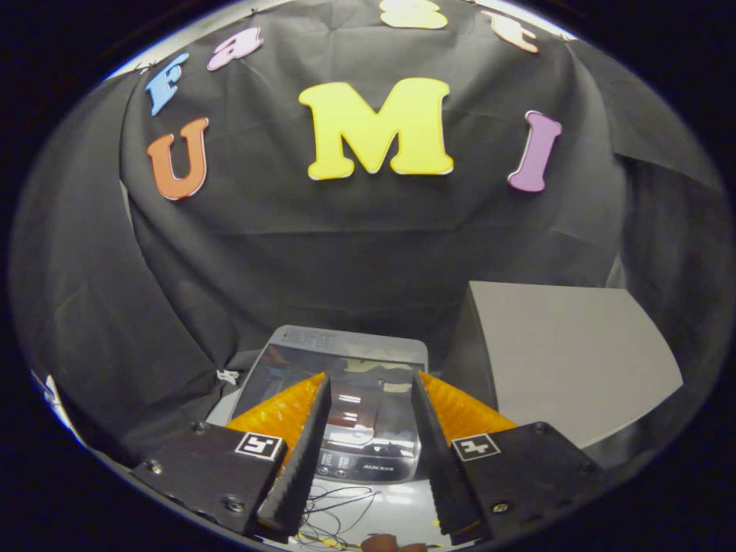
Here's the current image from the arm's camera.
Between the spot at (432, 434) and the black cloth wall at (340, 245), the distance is 26.0 inches.
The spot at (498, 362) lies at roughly 8.9 inches from the camera.
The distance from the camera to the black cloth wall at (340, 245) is 27.8 inches.
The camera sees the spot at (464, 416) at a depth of 3.6 inches.
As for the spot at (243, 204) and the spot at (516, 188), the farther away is the spot at (243, 204).
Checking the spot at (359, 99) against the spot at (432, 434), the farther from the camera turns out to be the spot at (359, 99).
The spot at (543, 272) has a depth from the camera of 27.2 inches.
